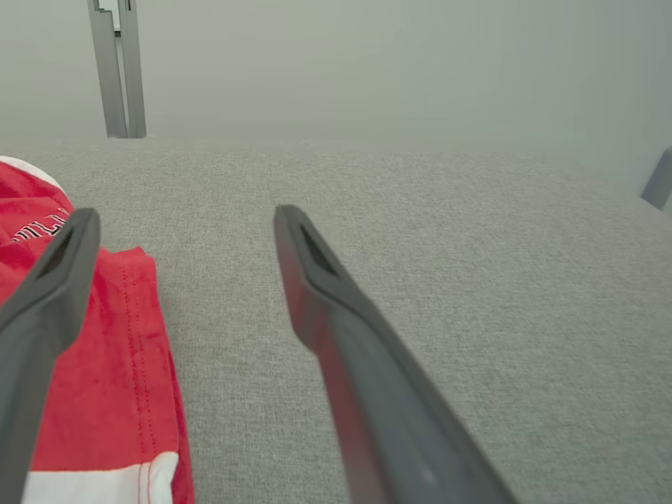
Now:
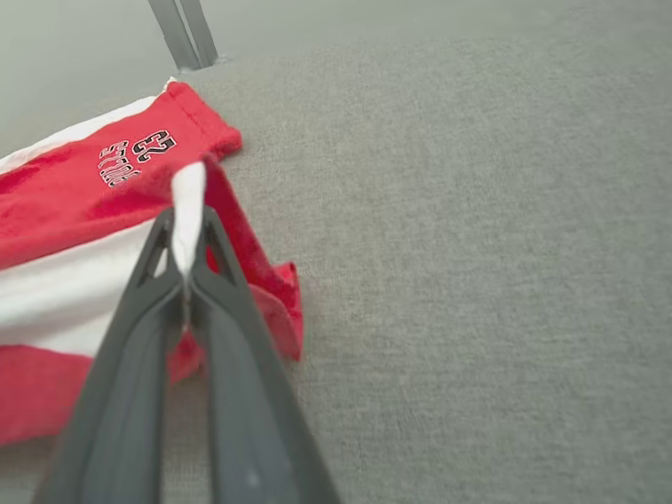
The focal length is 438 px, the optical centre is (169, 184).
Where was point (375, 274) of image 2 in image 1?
[268, 309]
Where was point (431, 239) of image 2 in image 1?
hidden
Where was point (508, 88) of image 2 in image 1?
[370, 202]
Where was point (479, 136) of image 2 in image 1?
[349, 229]
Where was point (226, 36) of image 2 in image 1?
[156, 121]
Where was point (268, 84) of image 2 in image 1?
[198, 162]
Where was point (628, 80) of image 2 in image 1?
[445, 213]
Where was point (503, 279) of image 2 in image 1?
hidden
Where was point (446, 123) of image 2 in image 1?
[327, 217]
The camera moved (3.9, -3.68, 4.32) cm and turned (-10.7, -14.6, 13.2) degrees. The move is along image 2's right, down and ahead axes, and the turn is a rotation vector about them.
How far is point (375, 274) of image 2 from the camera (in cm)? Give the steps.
Match in image 1: (268, 309)
Lens distortion: small
Without the rotation = (268, 309) rotated by (10.7, 14.6, -13.2) degrees = (409, 192)
Parallax in y = 192 - 274 = -82 px
Pixels from centre = 192 - 184 = 8 px
Depth = (focal length · move down - pixels from centre · move ahead) / parallax = (438 · (-3.68) - 8 · 4.32) / (-82) = (-1611.84 - 34.56) / (-82) = -1646.4 / (-82) = 20.1 cm
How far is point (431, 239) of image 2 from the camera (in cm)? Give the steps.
Match in image 1: hidden, so can't triangulate
Estimated depth ≈ 20.2 cm
